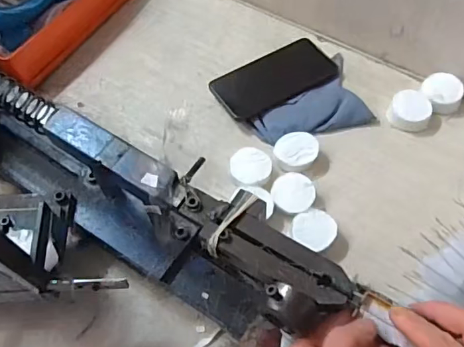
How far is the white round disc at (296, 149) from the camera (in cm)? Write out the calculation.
Edge pixels: (272, 151), (319, 151)
Actual size across the view ~ 5.5 cm
Apparent size = 319 - 272 = 47 px
Focal length ~ 470 px
Distance from the camera = focal length * actual size / apparent size = 470 * 5.5 / 47 = 55.0 cm
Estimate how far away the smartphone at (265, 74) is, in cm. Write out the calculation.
Edge pixels: (221, 104), (326, 54)
Actual size across the view ~ 15.2 cm
Apparent size = sqrt((326 - 221)**2 + (104 - 54)**2) = 116 px
Distance from the camera = focal length * actual size / apparent size = 470 * 15.2 / 116 = 61.6 cm
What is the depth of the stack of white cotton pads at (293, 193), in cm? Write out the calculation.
Edge pixels: (270, 193), (316, 193)
Actual size across the view ~ 5.2 cm
Apparent size = 316 - 270 = 46 px
Distance from the camera = focal length * actual size / apparent size = 470 * 5.2 / 46 = 53.1 cm
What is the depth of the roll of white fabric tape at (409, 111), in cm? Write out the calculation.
Edge pixels: (386, 111), (432, 111)
Actual size across the view ~ 5.7 cm
Apparent size = 432 - 386 = 46 px
Distance from the camera = focal length * actual size / apparent size = 470 * 5.7 / 46 = 58.2 cm
